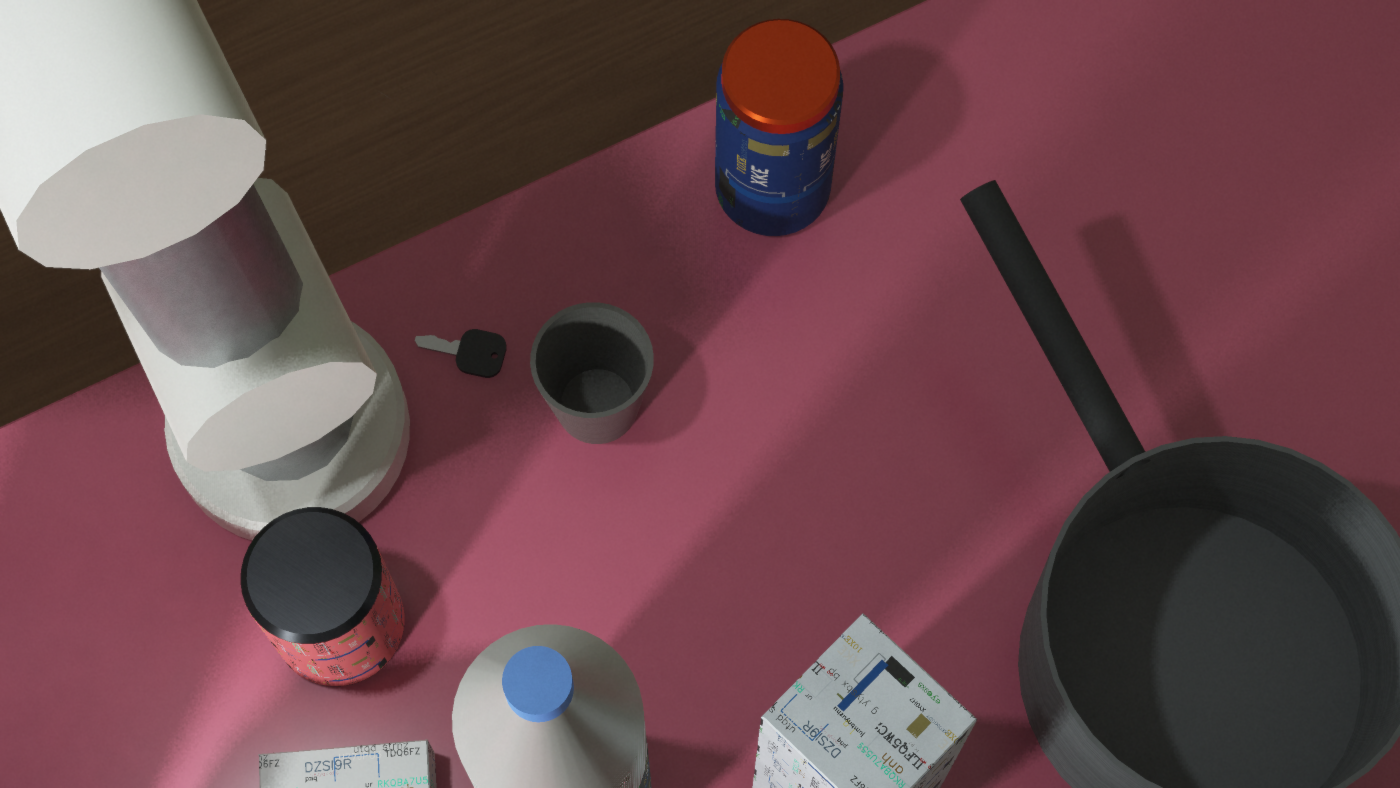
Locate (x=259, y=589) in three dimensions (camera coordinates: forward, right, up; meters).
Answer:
(1.236, -0.229, -0.102)

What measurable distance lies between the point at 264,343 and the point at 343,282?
0.261 meters

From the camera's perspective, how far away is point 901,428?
1382 mm

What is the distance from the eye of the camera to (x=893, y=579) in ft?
4.434

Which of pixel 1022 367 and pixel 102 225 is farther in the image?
pixel 1022 367

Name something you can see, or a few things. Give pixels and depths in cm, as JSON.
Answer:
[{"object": "jar", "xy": [777, 126], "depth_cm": 128.2}, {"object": "cup", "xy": [593, 369], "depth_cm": 138.9}]

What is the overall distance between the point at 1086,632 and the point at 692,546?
0.747ft

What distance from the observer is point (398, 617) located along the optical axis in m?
1.313

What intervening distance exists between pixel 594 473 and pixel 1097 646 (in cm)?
30.2

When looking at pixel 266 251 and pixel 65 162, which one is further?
pixel 266 251

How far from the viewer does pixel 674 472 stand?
1373mm

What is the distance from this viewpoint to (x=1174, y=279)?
141.3 centimetres

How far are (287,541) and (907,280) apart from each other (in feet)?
1.330

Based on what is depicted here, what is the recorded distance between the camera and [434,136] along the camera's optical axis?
7.079ft

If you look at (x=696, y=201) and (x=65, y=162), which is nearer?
(x=65, y=162)

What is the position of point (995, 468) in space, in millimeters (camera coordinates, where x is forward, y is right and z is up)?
(1374, 171, -43)

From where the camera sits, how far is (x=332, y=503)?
4.362 ft

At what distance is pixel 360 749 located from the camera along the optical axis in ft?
4.200
